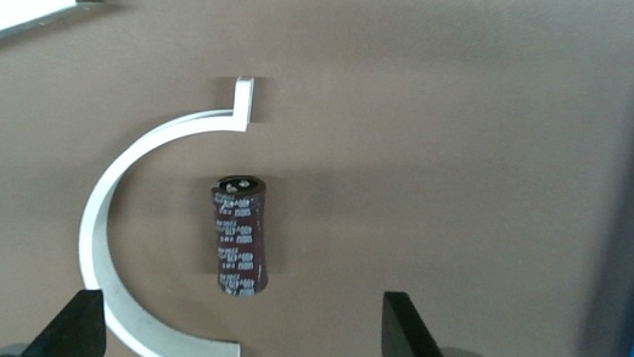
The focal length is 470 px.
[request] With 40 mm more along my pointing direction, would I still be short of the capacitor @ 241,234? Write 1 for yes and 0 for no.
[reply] 1
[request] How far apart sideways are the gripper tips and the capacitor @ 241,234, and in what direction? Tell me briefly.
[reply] Probably 7 mm left.
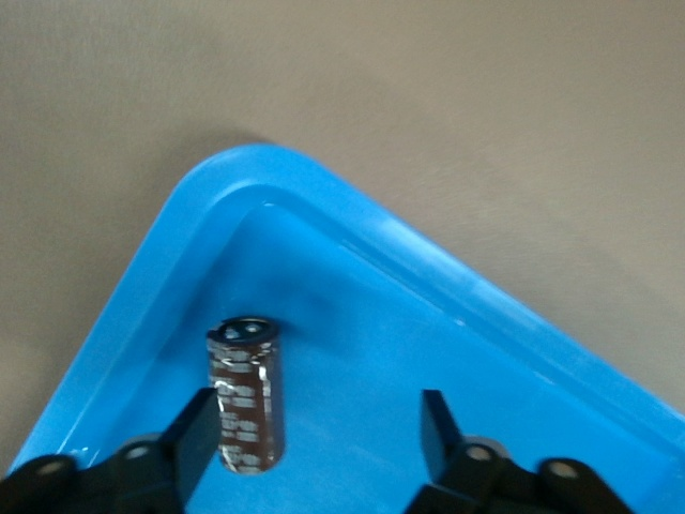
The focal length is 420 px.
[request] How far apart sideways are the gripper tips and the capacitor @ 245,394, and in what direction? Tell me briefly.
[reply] Probably 28 mm left.
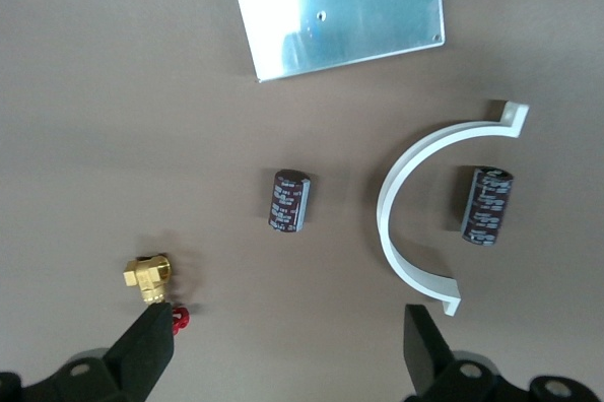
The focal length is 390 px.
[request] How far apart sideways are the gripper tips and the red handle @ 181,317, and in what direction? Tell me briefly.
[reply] Probably 117 mm left.
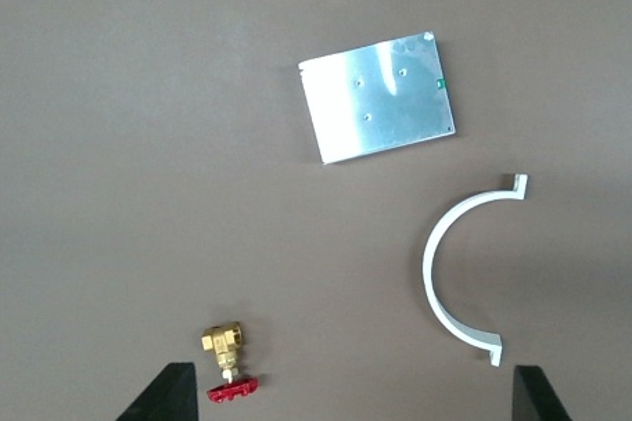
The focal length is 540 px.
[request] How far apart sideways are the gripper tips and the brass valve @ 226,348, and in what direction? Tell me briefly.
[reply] Probably 157 mm left.
